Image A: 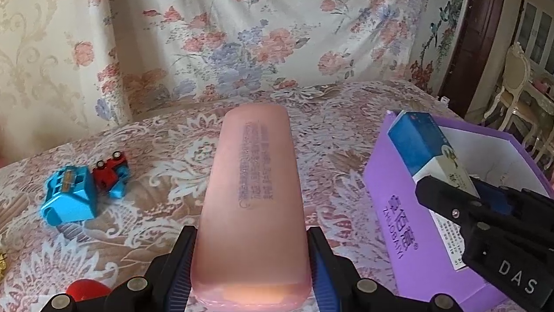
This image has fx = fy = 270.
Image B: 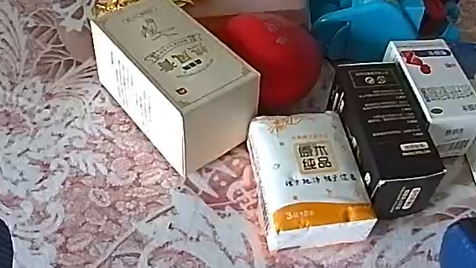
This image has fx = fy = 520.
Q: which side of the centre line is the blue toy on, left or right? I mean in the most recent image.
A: Right
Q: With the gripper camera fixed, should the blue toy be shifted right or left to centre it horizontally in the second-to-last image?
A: Right
